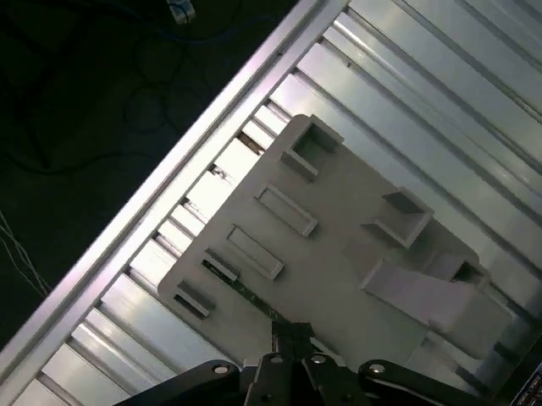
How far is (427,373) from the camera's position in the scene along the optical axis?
0.306 m

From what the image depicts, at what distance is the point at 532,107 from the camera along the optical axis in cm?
31.9

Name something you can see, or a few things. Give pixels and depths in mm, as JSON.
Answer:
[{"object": "grey fixture", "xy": [339, 254], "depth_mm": 299}, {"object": "ribbed metal table", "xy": [407, 127], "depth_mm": 314}]

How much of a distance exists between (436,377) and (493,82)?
0.285m

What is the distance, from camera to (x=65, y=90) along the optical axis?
1113 millimetres

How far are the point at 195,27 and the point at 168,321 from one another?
44.18 inches

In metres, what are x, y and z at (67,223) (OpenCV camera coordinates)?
(-0.671, 0.052, 1.103)

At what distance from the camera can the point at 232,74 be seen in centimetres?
114.0

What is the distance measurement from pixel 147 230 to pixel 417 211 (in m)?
0.234

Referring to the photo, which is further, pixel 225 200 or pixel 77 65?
pixel 77 65

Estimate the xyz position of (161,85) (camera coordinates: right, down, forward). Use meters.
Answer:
(-0.366, -0.413, 1.128)

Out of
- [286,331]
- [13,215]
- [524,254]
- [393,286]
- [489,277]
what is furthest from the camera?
[13,215]

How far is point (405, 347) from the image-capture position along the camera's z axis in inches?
11.84

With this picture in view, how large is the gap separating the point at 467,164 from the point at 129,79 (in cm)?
111.6

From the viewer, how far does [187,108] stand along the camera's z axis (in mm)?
1129

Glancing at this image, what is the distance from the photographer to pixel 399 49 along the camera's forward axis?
31.8cm

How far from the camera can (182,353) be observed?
29.9 centimetres

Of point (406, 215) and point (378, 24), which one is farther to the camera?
point (378, 24)
